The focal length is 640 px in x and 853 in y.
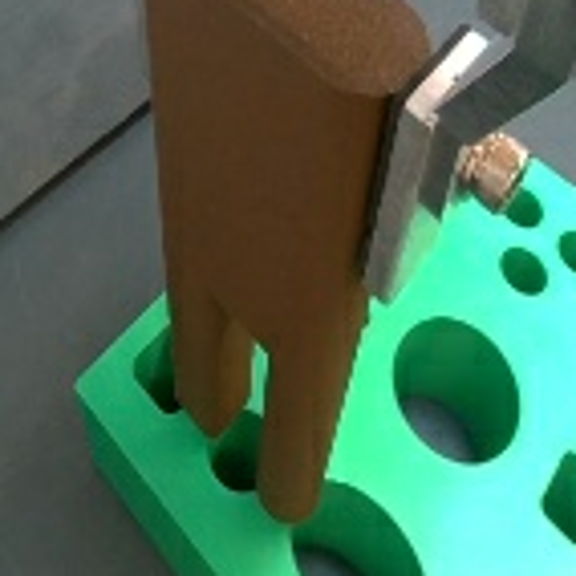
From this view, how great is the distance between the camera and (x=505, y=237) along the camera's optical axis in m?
0.315

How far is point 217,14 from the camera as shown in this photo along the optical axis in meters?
0.123

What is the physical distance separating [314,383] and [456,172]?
0.068 metres

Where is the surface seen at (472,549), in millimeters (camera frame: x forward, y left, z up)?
(239, -67, -72)

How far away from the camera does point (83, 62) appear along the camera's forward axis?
0.374m

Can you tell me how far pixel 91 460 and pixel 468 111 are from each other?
0.236 meters

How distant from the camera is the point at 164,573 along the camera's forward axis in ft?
0.890

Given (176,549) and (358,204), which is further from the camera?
(176,549)

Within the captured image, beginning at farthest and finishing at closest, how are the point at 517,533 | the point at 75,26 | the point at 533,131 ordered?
the point at 533,131 > the point at 75,26 > the point at 517,533

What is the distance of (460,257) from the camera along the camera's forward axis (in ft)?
1.003

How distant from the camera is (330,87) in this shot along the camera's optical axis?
0.110 meters

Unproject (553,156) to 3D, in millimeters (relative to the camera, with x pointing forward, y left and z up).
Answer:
(421, -170, 64)

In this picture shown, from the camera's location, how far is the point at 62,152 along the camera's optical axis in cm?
36.9

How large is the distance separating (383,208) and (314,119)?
19 mm

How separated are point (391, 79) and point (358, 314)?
5.5cm

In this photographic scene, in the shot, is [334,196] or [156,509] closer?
[334,196]

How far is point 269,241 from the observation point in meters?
0.146

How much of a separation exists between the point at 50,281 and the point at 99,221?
0.134 feet

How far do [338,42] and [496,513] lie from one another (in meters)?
0.179

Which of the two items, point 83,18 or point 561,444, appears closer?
point 561,444

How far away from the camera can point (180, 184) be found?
164 mm

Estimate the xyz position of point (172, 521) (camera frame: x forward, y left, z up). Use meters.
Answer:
(0.234, 0.043, -0.065)

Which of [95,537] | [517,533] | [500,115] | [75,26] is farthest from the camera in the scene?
[75,26]
